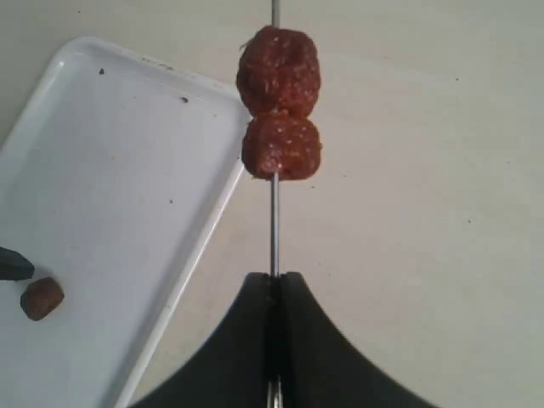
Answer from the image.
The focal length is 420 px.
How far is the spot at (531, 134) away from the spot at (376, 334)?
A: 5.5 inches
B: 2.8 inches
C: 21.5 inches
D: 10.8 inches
A
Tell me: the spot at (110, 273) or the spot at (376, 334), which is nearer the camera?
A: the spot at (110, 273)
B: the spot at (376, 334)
B
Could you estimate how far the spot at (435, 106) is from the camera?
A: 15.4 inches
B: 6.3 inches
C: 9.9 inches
C
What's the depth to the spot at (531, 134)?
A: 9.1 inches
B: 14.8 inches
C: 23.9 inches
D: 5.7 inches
A
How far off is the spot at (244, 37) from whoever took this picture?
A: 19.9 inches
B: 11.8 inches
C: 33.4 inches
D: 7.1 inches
B
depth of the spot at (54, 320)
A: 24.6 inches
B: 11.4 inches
B
